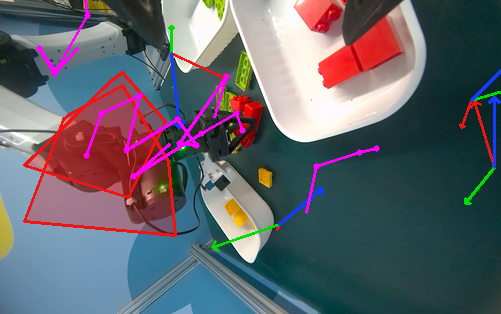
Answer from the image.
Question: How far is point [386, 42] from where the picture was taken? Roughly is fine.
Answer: 16 centimeters

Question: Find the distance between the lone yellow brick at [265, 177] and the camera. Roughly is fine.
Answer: 37 centimeters

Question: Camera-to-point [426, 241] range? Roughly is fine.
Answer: 21 centimeters

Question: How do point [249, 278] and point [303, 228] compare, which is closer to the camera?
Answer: Point [303, 228]

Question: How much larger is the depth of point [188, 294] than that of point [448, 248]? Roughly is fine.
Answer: 41 centimeters

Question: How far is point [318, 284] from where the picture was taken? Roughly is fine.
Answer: 36 centimeters

